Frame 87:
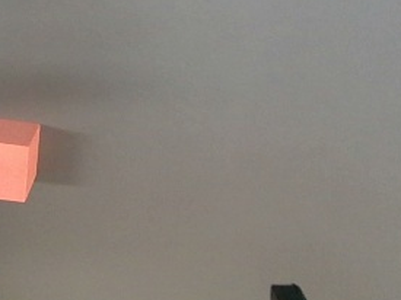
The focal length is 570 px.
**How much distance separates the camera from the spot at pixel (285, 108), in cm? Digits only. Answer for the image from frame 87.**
58.4

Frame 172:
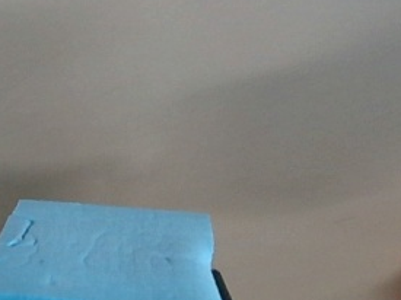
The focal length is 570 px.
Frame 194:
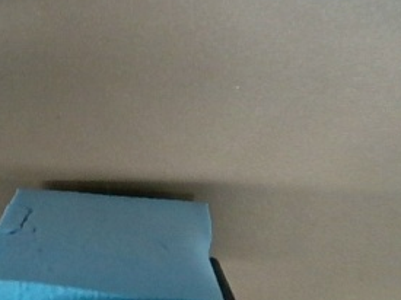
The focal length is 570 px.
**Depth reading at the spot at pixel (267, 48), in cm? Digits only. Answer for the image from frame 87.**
55.7

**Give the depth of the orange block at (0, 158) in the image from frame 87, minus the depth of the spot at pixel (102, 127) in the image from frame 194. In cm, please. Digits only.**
35.2

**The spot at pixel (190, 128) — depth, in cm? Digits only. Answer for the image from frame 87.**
58.4

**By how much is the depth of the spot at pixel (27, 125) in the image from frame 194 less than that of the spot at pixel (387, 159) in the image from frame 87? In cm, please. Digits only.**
45.7

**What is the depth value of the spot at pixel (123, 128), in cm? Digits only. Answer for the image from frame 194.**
16.5

